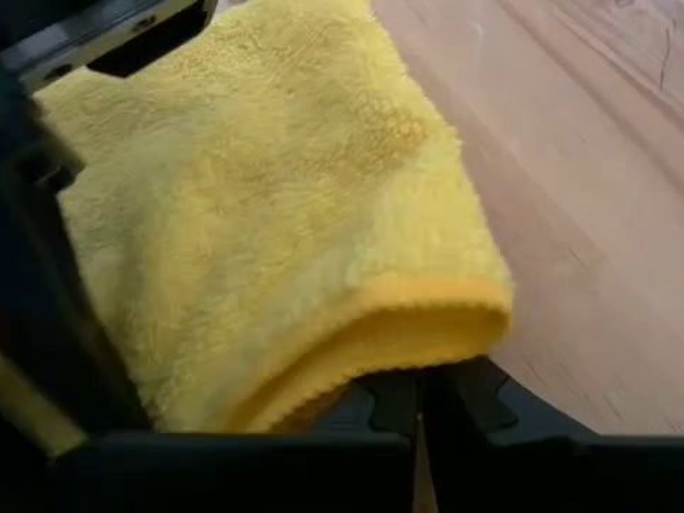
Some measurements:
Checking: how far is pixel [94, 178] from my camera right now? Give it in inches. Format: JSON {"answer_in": 5.9}
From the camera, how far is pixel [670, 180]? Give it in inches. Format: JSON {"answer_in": 4.3}
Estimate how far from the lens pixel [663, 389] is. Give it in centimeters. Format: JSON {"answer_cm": 9.0}
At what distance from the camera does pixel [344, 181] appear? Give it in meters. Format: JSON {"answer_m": 0.121}
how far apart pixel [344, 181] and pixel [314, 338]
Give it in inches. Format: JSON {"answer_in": 2.0}
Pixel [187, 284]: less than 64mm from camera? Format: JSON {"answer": false}
